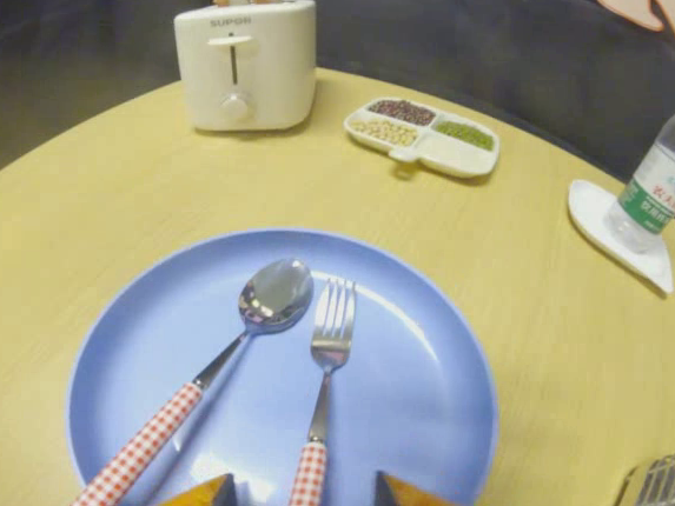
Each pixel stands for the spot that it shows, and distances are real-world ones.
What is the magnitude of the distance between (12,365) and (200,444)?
160 mm

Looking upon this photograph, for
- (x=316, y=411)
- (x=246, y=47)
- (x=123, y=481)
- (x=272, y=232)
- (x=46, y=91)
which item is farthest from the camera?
(x=46, y=91)

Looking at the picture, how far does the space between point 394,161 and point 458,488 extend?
1.063 feet

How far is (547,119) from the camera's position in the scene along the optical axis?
0.552m

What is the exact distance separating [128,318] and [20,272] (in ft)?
0.520

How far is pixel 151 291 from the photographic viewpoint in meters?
0.197

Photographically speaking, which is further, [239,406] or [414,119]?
[414,119]

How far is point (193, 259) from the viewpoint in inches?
8.31

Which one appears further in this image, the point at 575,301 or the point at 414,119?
the point at 414,119

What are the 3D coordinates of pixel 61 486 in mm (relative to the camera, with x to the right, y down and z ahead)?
(-154, 138, 133)

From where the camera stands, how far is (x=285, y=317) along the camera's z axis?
20.7 centimetres

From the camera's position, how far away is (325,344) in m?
0.202

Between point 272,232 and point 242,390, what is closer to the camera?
point 242,390

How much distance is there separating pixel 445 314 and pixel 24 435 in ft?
0.887

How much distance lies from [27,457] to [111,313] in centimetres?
12.1

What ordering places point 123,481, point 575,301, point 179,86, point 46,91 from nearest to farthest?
point 123,481
point 575,301
point 46,91
point 179,86

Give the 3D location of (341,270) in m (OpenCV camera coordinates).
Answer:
(0.002, 0.012, 0.236)

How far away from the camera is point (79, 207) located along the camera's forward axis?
297mm

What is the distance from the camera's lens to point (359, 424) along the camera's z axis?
0.568ft

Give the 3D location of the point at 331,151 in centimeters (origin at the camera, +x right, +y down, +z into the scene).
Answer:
(-0.5, -11.8, 37.4)

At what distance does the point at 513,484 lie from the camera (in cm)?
15.8

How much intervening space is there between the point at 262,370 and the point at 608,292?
0.960 ft

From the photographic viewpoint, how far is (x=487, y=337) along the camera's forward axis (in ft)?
0.752
